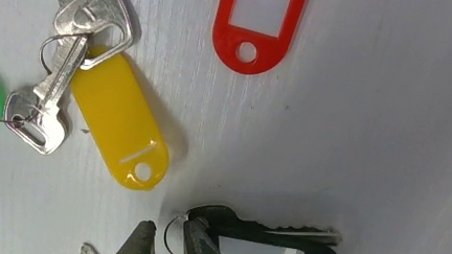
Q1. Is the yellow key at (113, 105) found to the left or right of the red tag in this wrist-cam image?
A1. left

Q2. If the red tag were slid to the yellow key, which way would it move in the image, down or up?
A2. down

